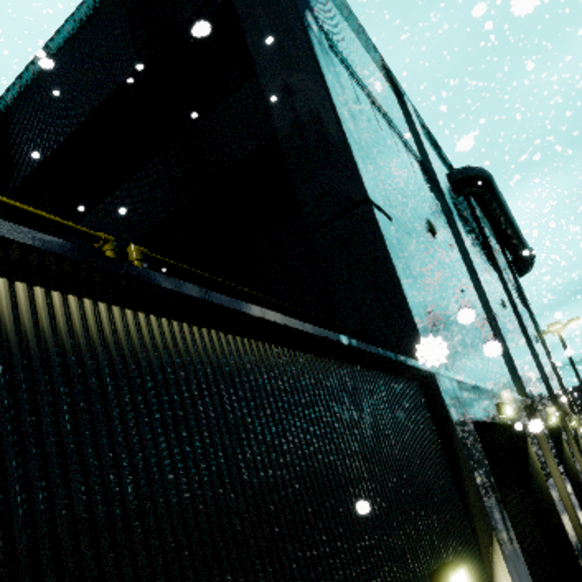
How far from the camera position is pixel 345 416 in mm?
4276

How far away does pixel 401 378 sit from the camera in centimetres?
594

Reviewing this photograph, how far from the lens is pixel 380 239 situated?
7176mm

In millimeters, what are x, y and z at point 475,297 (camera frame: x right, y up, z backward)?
(4757, -273, -13882)

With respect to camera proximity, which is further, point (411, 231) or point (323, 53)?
point (411, 231)

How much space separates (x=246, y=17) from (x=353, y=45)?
525cm

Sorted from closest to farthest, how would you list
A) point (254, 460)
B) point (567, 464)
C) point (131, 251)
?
point (254, 460) → point (131, 251) → point (567, 464)

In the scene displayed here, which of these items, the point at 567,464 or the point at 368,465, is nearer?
the point at 368,465

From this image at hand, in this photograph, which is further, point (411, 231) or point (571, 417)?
point (571, 417)

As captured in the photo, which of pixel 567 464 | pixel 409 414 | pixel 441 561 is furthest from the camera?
pixel 567 464

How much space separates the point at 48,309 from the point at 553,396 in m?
21.0

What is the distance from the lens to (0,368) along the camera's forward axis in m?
1.96

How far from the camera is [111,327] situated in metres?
2.55

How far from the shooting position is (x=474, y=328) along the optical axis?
38.1 feet

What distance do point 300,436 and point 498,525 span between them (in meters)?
3.79

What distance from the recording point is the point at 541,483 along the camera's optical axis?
450 inches

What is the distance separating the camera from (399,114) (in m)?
16.1

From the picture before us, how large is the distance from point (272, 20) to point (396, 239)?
4.08 meters

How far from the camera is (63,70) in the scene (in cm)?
1255

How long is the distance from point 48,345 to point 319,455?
2.11m

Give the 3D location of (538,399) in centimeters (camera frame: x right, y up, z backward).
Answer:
(777, -350, -1639)

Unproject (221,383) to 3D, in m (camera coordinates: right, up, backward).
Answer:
(-0.41, -0.56, -3.08)

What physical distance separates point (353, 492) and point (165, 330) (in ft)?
6.46
